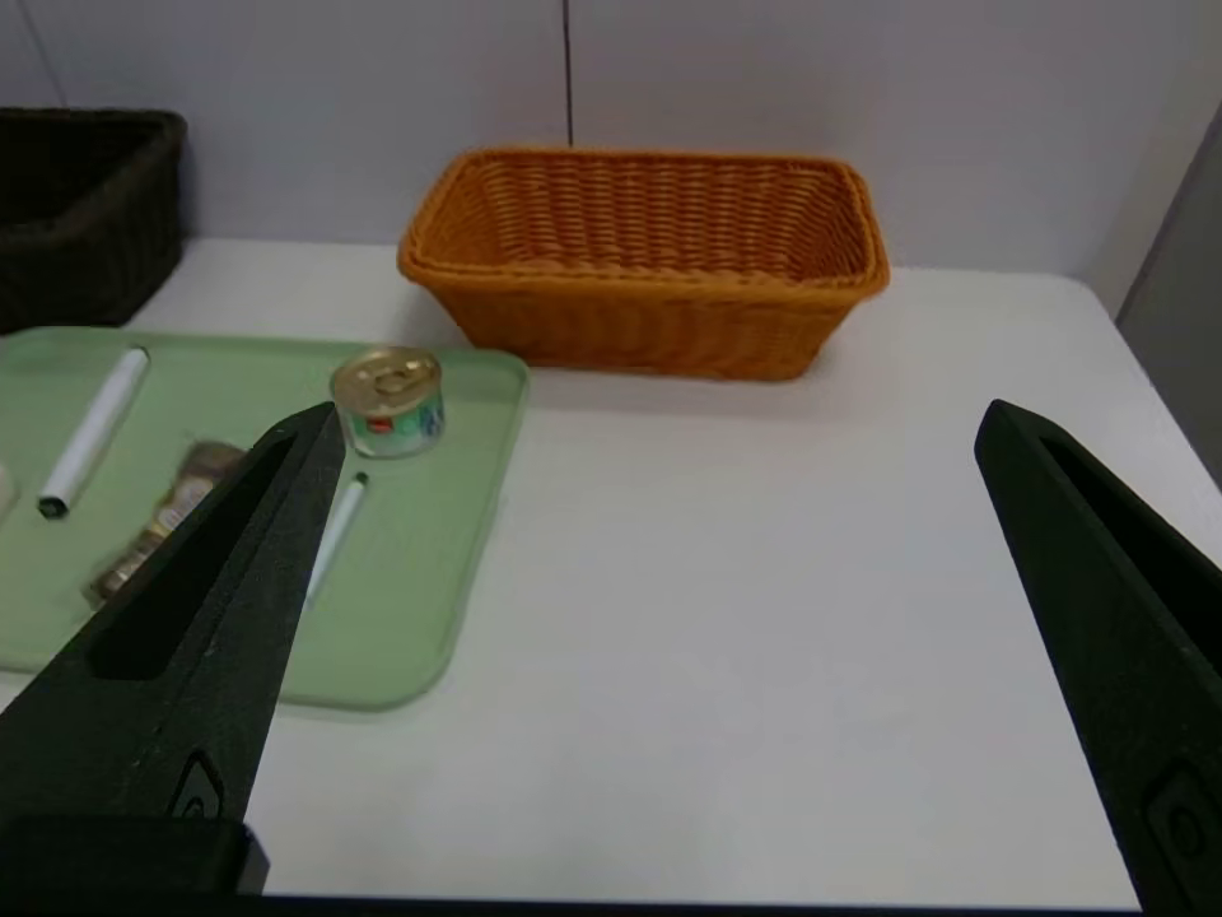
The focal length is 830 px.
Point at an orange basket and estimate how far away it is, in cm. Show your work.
Pixel: (735, 291)
Opposite edges: (400, 255), (888, 272)
Size in pixels = √((888 − 400)² + (272 − 255)²) = 488 px
True size ≈ 28.4 cm
Distance from the camera = focal length × true size ÷ size in pixels = 830 × 28.4 ÷ 488 = 48.3 cm
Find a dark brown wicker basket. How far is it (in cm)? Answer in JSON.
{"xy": [15, 246], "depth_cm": 51.0}
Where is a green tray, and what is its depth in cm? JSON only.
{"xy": [225, 383], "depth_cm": 53.5}
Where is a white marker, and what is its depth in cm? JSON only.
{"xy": [106, 409], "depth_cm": 50.0}
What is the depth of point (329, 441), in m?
0.105
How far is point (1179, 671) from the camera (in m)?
0.075
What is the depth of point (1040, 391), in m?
0.519
